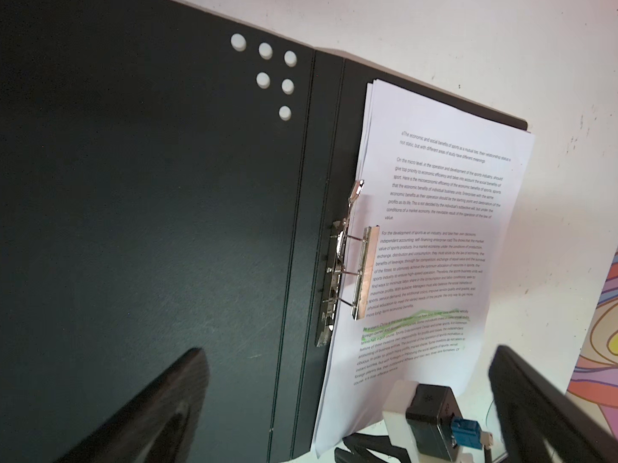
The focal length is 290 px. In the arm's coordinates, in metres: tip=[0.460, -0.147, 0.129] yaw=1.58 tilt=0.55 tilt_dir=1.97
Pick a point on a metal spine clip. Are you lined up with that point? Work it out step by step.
Metal spine clip: pixel (363, 271)
Spot straight below the gripper: (253, 246)
Offset right in the picture ≈ 0.076 m
Offset up in the picture ≈ -0.029 m
Picture right, in the arm's axes = (cos(yaw), sin(yaw)) = (cos(1.58), sin(1.58)) = (-0.009, 1.000)
Picture up, in the arm's axes = (-sin(yaw), cos(yaw)) = (-1.000, -0.009)
Move = offset right × picture right + offset up × picture up = 0.076 × (-0.009, 1.000) + (-0.029) × (-1.000, -0.009) = (0.028, 0.076) m
Target = tip + move = (0.460, -0.147) + (0.028, 0.076) = (0.488, -0.071) m
Length of the move = √(0.028² + 0.076²) = 0.081 m
Lined up (within 0.02 m)? 0.081 ≥ 0.02, so no
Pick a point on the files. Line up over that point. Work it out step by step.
Files: pixel (442, 218)
Spot straight below the gripper: (253, 246)
Offset right in the picture ≈ 0.180 m
Offset up in the picture ≈ -0.010 m (measured parallel to the ground, though from here the point appears above the landing spot)
Picture right, in the arm's axes = (cos(yaw), sin(yaw)) = (cos(1.58), sin(1.58)) = (-0.009, 1.000)
Picture up, in the arm's axes = (-sin(yaw), cos(yaw)) = (-1.000, -0.009)
Move = offset right × picture right + offset up × picture up = 0.180 × (-0.009, 1.000) + (-0.010) × (-1.000, -0.009) = (0.008, 0.180) m
Target = tip + move = (0.460, -0.147) + (0.008, 0.180) = (0.468, 0.033) m
Length of the move = √(0.008² + 0.180²) = 0.180 m
Lined up to begin with (within 0.02 m)? 0.180 ≥ 0.02, so no
